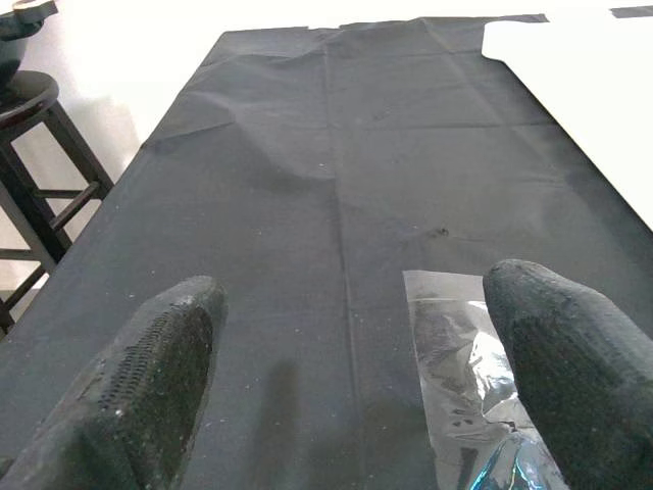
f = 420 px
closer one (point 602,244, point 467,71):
point 602,244
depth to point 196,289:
89 mm
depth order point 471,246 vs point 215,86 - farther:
point 215,86
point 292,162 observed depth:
363 mm
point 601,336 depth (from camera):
66 mm
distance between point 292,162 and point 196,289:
286 mm
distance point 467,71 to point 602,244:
319 mm
